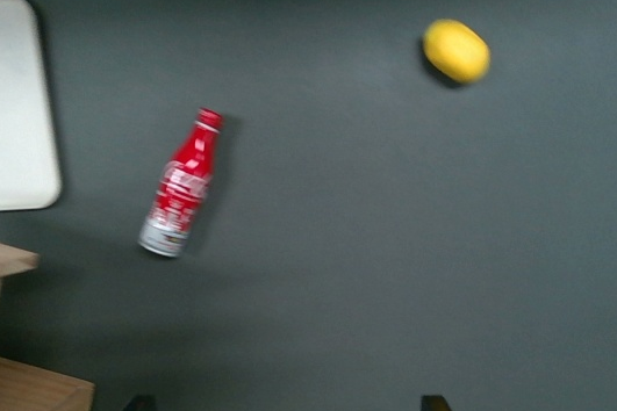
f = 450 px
Would a 0.1m slot accommodate the red cola bottle widthwise? Answer: Yes
Guess how far the red cola bottle is from the lens. In metres, please. Answer in a sentence. Answer: In camera coordinates, the red cola bottle has a depth of 0.539m.
What's the end-to-end length of the red cola bottle, in metres? Answer in a sentence. Answer: Measured end to end, the red cola bottle is approximately 0.188m.
